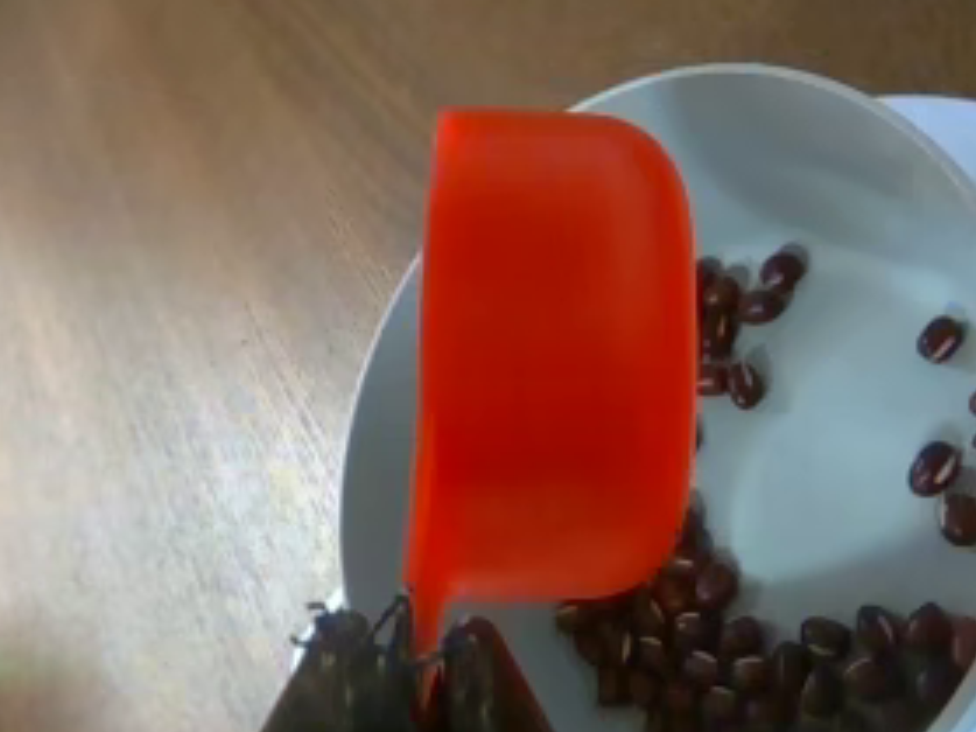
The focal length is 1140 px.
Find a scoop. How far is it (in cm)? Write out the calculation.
Location: (557, 246)
Opposite edges: (543, 597), (572, 115)
Span in pixels = sqrt((572 - 543)^2 + (597 - 115)^2) = 483 px
Real span ≈ 4.3 cm
Depth = focal length * real span / span in pixels = 1140 * 4.3 / 483 = 10.1 cm
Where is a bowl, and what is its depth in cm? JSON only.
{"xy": [806, 169], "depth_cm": 18.5}
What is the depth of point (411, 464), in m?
0.21
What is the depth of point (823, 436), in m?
0.19
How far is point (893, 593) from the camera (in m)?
0.17
